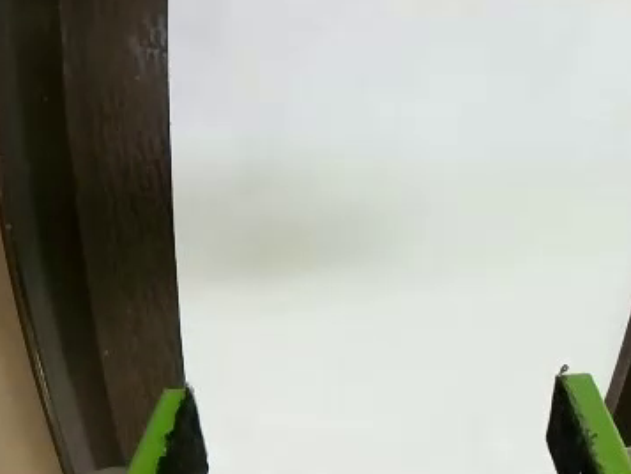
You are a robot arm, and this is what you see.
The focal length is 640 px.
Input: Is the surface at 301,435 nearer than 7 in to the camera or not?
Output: no
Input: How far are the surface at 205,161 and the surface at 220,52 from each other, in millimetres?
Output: approx 32 mm
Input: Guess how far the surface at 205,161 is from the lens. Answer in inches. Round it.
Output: 7 in, roughly.
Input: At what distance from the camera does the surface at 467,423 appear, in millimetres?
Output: Looks like 277 mm.
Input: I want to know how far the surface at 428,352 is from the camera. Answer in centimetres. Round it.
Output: Roughly 25 cm.
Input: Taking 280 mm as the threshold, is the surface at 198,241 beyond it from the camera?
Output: no
